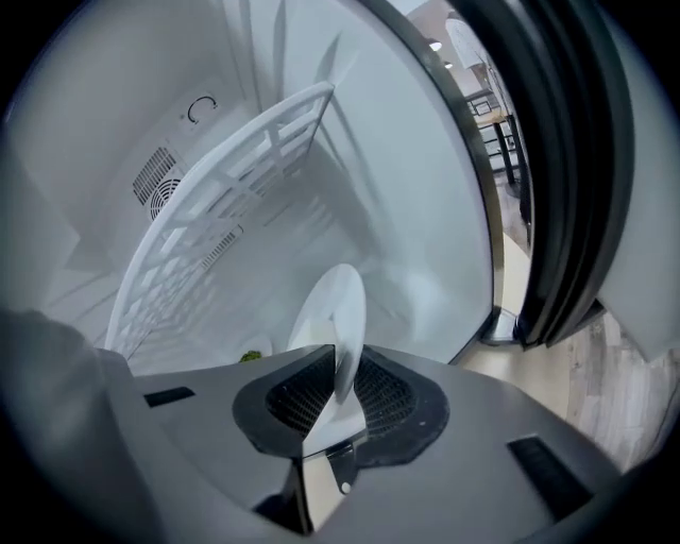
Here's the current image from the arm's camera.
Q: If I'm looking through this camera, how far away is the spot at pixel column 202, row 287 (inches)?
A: 8.0 in.
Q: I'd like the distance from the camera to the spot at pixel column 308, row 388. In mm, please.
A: 72 mm.
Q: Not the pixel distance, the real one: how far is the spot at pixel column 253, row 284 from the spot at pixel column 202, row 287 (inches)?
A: 3.3 in.
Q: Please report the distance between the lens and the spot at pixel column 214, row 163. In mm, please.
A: 49 mm.
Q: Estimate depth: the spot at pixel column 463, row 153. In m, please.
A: 0.042 m.
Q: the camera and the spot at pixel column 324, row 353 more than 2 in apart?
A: Yes.
